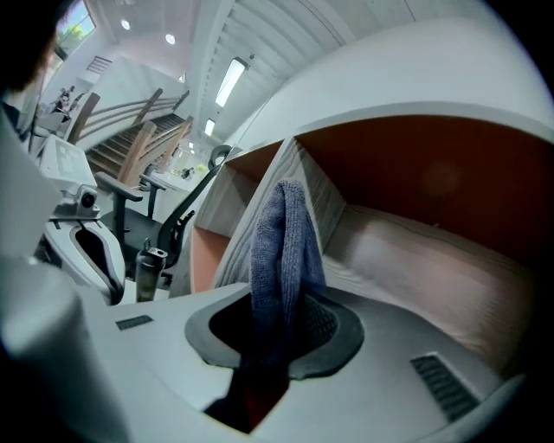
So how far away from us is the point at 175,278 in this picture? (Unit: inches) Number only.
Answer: 13.6
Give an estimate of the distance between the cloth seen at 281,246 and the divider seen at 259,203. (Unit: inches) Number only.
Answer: 1.6
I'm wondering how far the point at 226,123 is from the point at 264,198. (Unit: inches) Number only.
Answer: 149.8
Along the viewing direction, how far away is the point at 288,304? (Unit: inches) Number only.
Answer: 2.8
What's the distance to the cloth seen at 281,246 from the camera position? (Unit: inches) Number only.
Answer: 3.3
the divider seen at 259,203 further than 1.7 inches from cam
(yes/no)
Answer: Yes.
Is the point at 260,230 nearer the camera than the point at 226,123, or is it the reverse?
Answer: point at 260,230
